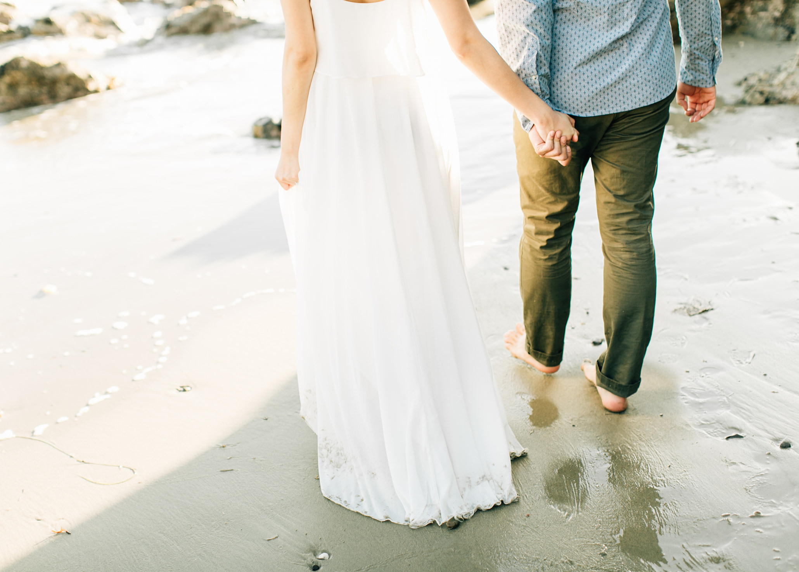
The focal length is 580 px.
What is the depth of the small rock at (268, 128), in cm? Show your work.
Edge pixels: (252, 128), (280, 128)
True size ≈ 25.4 cm
Size in pixels = 280 - 252 = 28 px
Depth = focal length * true size / size in pixels = 580 * 25.4 / 28 = 526.1 cm
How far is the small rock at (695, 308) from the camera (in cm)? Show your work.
Edge pixels: (674, 312), (710, 301)
True size ≈ 15.2 cm
Size in pixels = sqrt((710 - 674)^2 + (312 - 301)^2) = 38 px
Depth = focal length * true size / size in pixels = 580 * 15.2 / 38 = 232.0 cm
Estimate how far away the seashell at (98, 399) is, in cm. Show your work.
Edge pixels: (87, 404), (108, 394)
True size ≈ 8.8 cm
Size in pixels = sqrt((108 - 87)^2 + (404 - 394)^2) = 23 px
Depth = focal length * true size / size in pixels = 580 * 8.8 / 23 = 221.9 cm
